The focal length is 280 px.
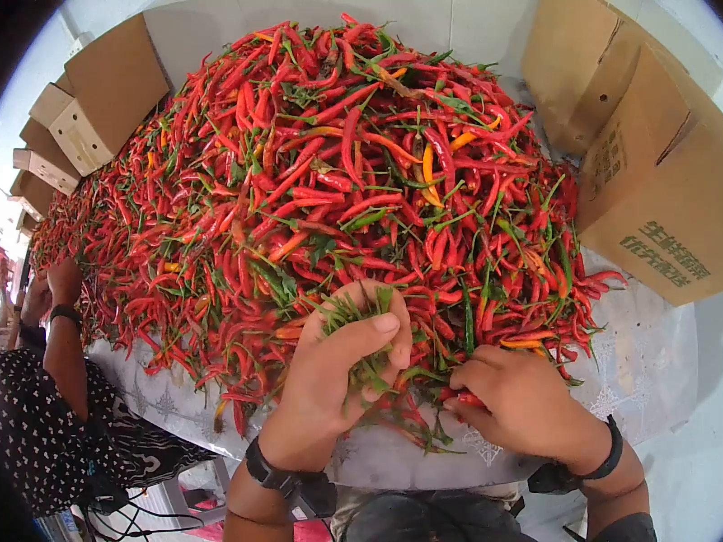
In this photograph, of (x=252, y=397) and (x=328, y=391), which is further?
(x=252, y=397)

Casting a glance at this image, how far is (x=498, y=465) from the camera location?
222mm

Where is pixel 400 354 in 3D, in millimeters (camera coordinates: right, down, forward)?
(23, 50, 161)

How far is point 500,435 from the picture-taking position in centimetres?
16.6

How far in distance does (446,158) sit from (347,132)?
0.298ft

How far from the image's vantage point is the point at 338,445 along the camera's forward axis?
0.26 meters

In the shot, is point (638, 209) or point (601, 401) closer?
point (638, 209)

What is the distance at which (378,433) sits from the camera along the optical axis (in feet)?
0.83

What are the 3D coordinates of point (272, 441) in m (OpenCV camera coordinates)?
(-0.072, 0.130, 0.177)

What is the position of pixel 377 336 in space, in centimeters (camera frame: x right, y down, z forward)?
(0.9, 3.6, 15.2)

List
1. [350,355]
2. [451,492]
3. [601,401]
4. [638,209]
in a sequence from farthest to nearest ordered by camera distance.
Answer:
1. [451,492]
2. [601,401]
3. [638,209]
4. [350,355]

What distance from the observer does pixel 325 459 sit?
0.651 feet

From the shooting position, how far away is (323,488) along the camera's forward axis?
169 mm

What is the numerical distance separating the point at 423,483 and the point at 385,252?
250mm

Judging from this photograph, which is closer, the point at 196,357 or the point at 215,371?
the point at 215,371

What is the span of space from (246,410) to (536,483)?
331mm

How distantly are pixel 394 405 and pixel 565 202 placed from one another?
0.34m

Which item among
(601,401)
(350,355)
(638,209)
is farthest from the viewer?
(601,401)

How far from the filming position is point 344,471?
24.7cm

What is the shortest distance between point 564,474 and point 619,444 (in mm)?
64

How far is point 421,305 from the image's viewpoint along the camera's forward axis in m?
0.24

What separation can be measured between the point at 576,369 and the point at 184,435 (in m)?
0.52

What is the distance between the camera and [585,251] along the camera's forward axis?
28.6 cm
